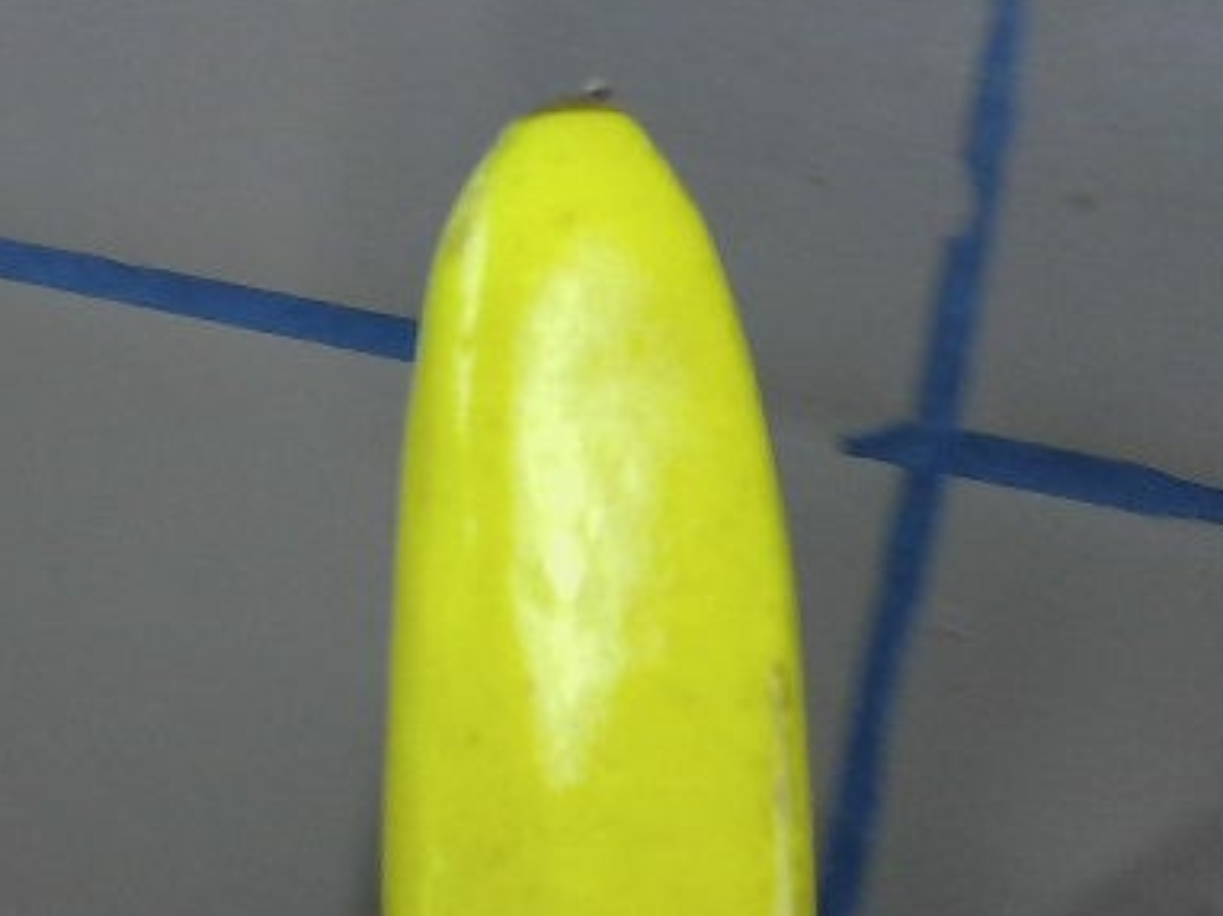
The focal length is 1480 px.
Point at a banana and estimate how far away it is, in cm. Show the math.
Location: (600, 735)
Opposite edges: (392, 656), (798, 656)
Span in the image = 798 - 392 = 406 px
True span ≈ 4.1 cm
Distance = focal length × true span / span in the image = 1480 × 4.1 / 406 = 14.9 cm
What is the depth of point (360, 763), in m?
0.34
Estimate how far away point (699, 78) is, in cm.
33.5
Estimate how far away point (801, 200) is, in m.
0.33
